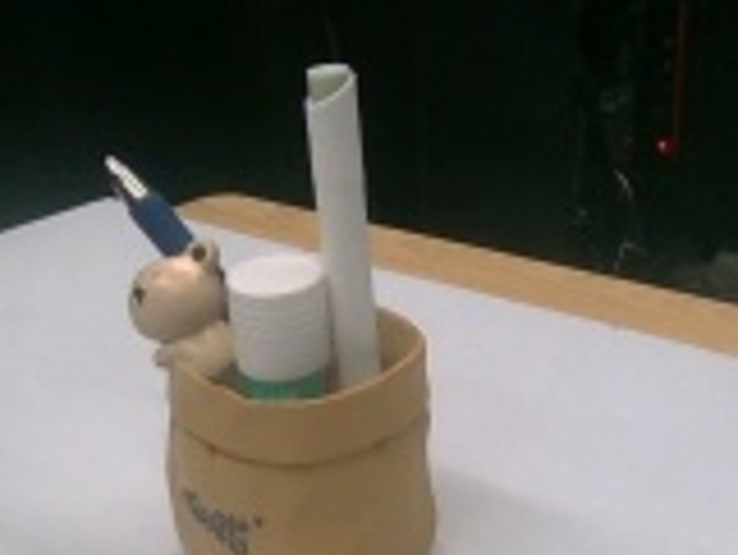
<question>Estimate the extra distance from the camera to the spot at pixel (717, 172) compared with the spot at pixel (29, 286). Give it in m. Format: JSON</question>
<answer>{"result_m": 1.46}</answer>
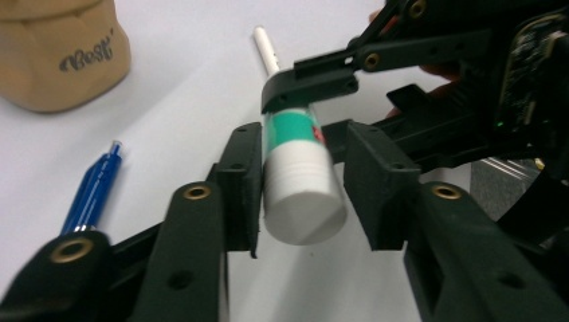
<question>Estimate the extra distance from the camera to the spot at pixel (358, 71) compared with the spot at pixel (112, 117). Give it in m. Format: JSON</question>
<answer>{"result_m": 0.09}</answer>
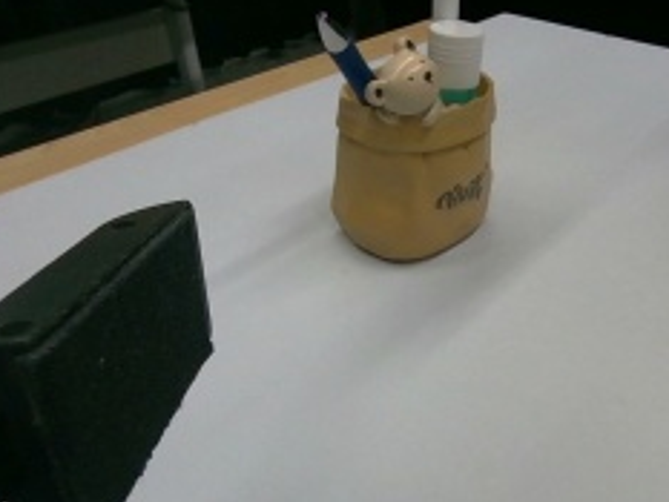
<question>Estimate the extra distance from the camera to the spot at pixel (512, 251) compared with the spot at pixel (567, 497). Give it in m. Format: JSON</question>
<answer>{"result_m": 0.12}</answer>
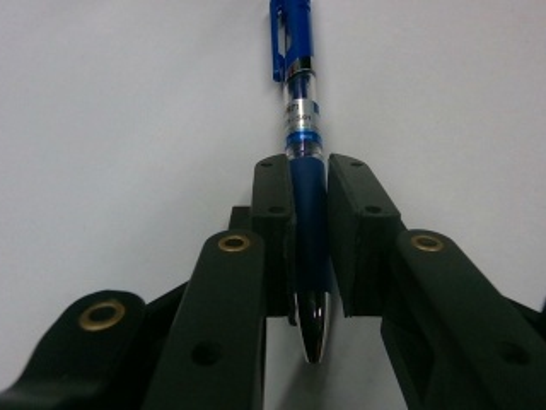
<question>Estimate the extra distance from the camera to the spot at pixel (74, 35) compared with the spot at pixel (241, 82). Give it in m. Format: JSON</question>
<answer>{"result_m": 0.02}</answer>
